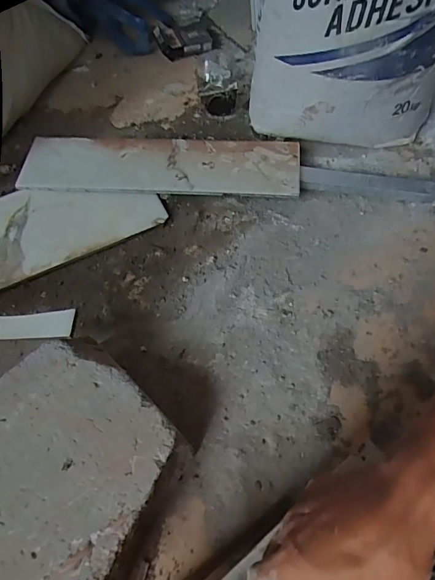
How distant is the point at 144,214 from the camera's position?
556 mm

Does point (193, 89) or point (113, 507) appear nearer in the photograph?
point (113, 507)

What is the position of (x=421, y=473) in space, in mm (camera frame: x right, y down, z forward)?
(109, 99, 224)

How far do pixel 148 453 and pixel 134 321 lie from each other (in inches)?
7.08

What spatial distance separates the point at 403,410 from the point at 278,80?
0.427 m

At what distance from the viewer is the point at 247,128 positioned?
0.640 metres

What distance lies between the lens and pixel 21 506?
0.343m

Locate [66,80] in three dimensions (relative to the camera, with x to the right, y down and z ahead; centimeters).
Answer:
(-26.0, -35.9, 71.5)

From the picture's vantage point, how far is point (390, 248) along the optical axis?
1.724 feet

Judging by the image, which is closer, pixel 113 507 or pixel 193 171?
pixel 113 507

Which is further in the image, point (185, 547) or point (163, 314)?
point (163, 314)

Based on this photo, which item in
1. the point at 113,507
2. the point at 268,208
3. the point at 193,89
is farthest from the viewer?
the point at 193,89

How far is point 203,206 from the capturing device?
0.567m

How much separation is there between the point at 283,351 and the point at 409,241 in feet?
0.735

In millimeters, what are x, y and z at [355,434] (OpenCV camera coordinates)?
(142, 148, 428)

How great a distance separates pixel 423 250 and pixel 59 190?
0.489m

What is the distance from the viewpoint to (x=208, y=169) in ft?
1.881

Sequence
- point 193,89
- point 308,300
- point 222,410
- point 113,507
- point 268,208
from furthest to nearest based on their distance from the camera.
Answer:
point 193,89 → point 268,208 → point 308,300 → point 222,410 → point 113,507

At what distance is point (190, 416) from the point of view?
0.442m

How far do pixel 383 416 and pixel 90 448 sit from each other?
29.2 cm

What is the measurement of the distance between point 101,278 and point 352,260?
0.318 m

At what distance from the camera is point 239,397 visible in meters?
0.448

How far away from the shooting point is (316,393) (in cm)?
44.9
